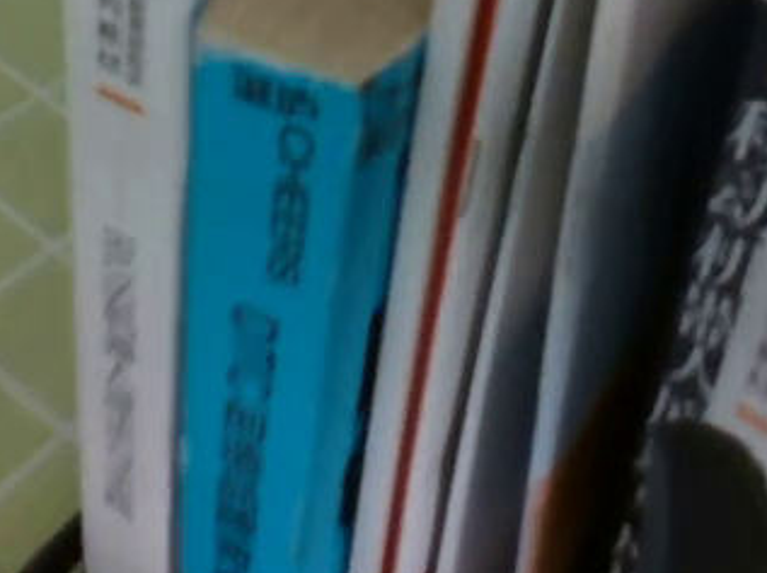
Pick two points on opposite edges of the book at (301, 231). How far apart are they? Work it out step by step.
Real size ≈ 2.8 cm
Edges: (189, 215), (392, 245)
Size in the image = √((392 - 189)² + (245 - 215)²) = 205 px
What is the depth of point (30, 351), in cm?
41.2
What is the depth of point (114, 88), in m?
0.195
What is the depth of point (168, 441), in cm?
22.9
